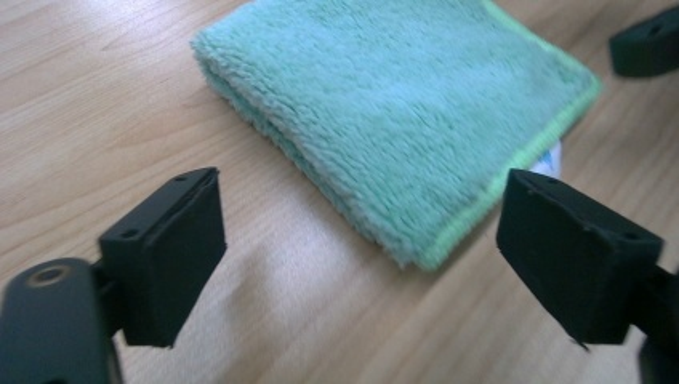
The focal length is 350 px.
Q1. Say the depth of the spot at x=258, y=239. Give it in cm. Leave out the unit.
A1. 13

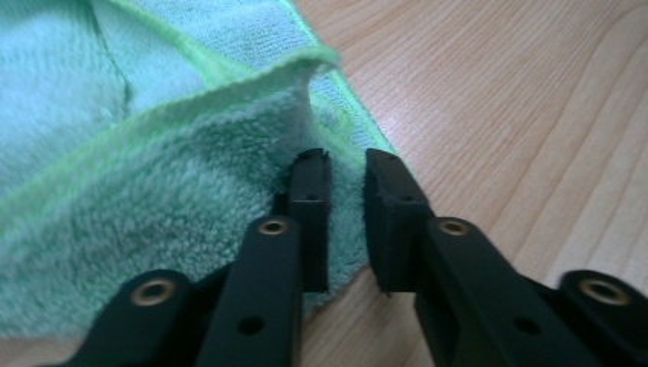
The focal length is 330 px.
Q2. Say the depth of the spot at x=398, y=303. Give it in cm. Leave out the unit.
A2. 10

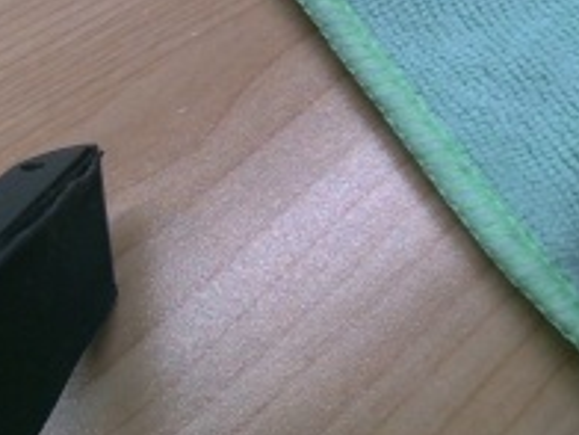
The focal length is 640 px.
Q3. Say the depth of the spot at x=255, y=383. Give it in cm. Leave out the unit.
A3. 10

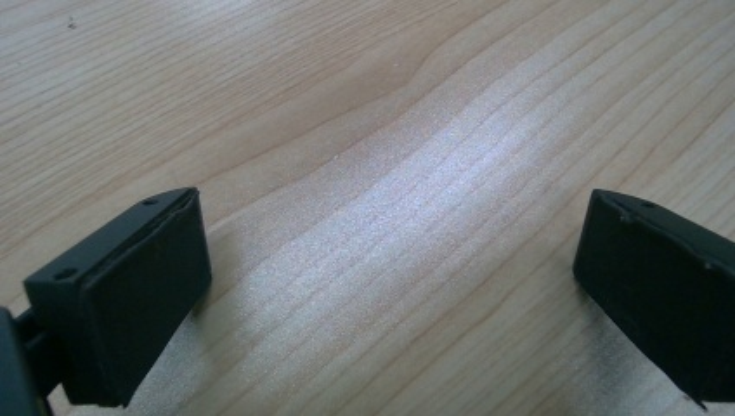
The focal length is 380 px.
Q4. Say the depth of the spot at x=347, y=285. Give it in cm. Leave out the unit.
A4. 10

